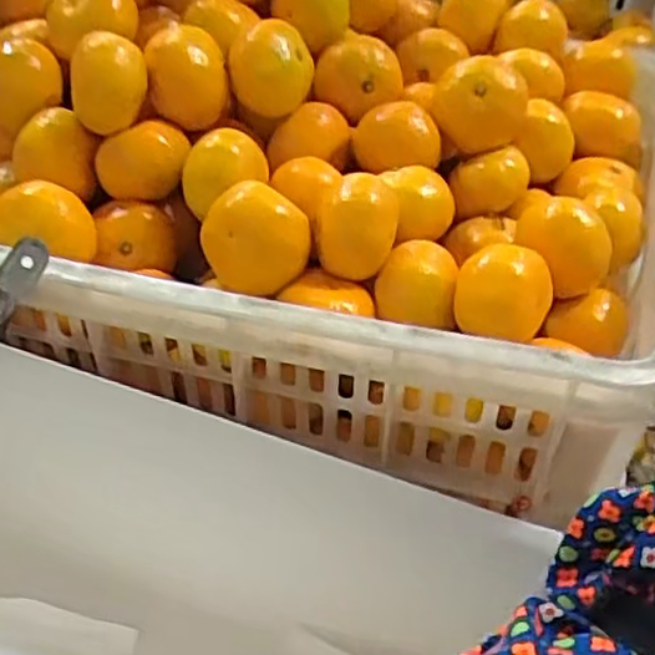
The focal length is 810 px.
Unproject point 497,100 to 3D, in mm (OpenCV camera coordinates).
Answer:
(117, -156, 566)

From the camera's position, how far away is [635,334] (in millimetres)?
532

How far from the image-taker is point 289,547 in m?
0.511

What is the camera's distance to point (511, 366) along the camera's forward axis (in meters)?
0.425

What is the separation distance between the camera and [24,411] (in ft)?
1.628

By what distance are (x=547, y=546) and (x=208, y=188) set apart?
0.293 meters

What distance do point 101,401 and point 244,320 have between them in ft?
0.333

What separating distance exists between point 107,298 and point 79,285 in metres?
0.018

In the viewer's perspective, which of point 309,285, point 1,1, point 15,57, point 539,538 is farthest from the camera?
point 1,1

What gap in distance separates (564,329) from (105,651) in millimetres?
374

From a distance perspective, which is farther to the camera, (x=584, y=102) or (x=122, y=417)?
(x=584, y=102)

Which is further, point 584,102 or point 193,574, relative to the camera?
point 584,102

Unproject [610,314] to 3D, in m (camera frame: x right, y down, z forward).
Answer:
(0.181, -0.008, 0.524)

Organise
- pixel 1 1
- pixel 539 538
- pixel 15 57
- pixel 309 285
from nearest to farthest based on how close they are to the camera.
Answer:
pixel 539 538 < pixel 309 285 < pixel 15 57 < pixel 1 1

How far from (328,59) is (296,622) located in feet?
1.283

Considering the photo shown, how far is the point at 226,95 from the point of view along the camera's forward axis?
22.06 inches

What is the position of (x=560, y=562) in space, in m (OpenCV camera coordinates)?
(0.109, 0.110, 0.376)

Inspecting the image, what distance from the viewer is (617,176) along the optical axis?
60.3 cm

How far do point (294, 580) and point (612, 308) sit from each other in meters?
0.272

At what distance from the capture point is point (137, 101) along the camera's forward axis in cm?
51.6

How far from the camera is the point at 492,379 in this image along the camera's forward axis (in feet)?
1.434

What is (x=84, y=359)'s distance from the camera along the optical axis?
0.536m

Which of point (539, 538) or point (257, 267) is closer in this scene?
point (539, 538)
